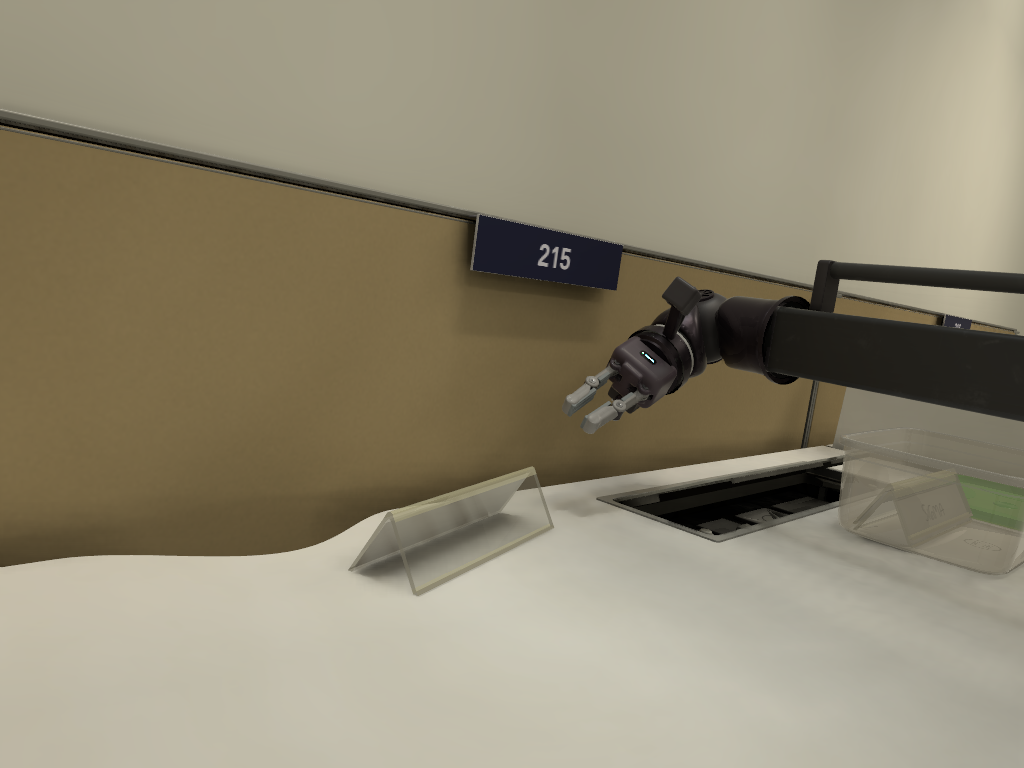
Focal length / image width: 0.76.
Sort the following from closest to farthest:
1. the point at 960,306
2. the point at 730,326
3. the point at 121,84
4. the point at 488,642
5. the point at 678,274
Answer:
the point at 488,642
the point at 121,84
the point at 730,326
the point at 678,274
the point at 960,306

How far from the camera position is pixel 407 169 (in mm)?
693

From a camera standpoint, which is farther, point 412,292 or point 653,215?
point 653,215

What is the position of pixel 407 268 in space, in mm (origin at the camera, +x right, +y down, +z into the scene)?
(-88, -97, 658)

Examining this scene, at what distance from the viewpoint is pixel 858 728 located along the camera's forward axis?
397 millimetres

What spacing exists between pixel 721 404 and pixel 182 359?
2.493 ft

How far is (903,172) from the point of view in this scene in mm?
1539

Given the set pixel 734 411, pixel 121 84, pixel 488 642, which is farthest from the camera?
pixel 734 411

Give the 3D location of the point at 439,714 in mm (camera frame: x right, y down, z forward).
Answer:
(-33, 151, 359)

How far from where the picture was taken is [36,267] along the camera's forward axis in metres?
0.46

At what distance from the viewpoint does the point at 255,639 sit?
15.98 inches

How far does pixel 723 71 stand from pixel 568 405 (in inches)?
22.91

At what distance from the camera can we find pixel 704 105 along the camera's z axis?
1005mm

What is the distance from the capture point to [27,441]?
476mm

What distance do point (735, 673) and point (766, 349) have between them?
358 mm

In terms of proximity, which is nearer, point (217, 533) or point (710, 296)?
point (217, 533)

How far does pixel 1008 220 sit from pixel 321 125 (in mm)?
2173

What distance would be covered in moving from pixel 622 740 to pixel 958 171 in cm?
183.1

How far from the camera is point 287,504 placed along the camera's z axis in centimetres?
61.6

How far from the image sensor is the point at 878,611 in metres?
0.57

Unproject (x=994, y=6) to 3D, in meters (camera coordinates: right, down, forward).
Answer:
(1.073, -0.840, 1.746)

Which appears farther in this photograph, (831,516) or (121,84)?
(831,516)

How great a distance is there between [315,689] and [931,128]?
1696 mm
